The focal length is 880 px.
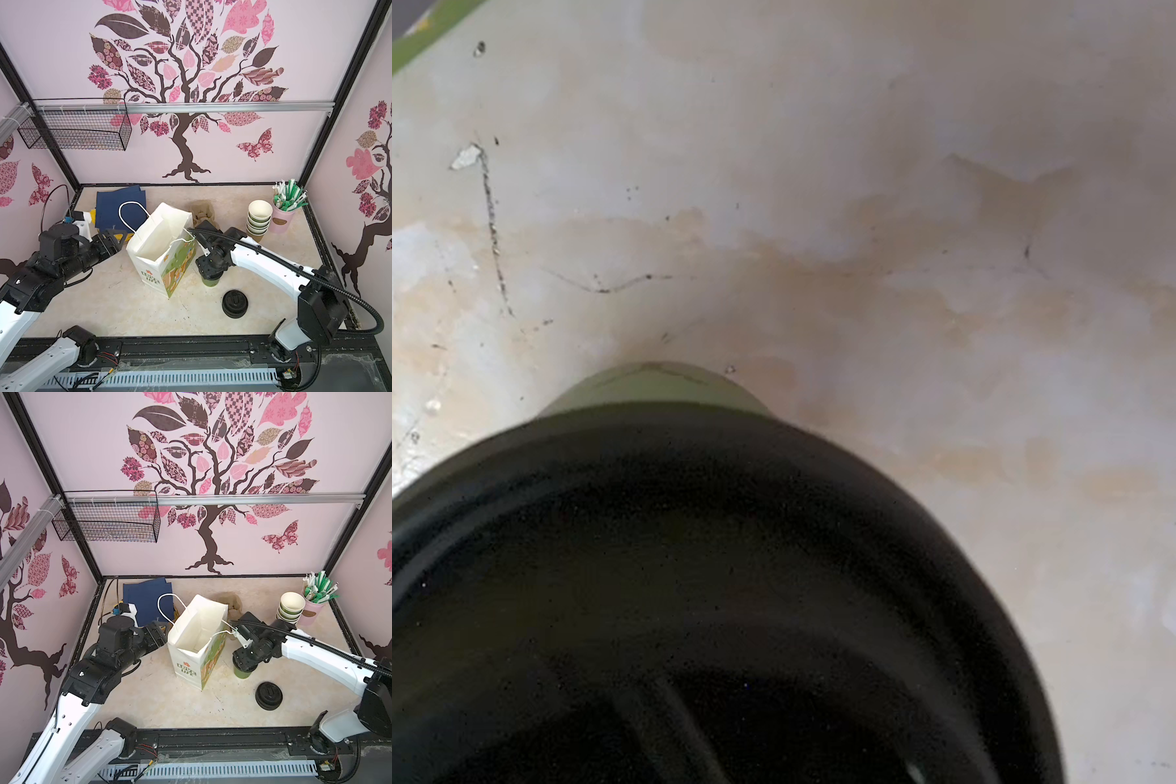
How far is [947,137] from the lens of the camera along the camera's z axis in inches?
7.61

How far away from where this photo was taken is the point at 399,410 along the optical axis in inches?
7.42

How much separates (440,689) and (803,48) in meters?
0.150

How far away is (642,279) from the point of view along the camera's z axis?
0.190 metres

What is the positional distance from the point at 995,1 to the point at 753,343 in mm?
83

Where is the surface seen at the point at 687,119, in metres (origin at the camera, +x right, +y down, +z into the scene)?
(-0.022, -0.055, 0.185)

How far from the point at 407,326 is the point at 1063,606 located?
163 mm

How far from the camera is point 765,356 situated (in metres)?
0.198

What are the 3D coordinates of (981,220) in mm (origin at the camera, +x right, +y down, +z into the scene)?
(40, -35, 198)

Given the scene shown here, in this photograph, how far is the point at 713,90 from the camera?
184 mm

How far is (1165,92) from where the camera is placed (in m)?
0.198

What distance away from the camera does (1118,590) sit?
22.0 cm

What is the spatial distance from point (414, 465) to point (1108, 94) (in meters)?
0.169

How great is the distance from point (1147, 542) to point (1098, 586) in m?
0.014

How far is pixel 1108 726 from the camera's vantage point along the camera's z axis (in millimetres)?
228

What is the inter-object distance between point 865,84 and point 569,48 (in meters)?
0.063

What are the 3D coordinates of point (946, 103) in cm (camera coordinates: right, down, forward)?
(3.2, -5.7, 19.2)

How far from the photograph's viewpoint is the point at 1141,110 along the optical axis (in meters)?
0.198
